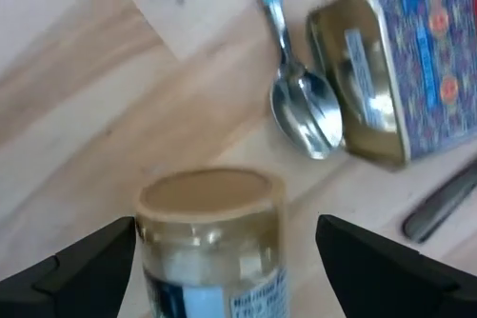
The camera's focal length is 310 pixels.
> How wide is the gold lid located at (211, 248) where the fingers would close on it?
It measures about 5.0 cm.
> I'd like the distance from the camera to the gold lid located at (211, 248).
Estimated at 9.4 cm.
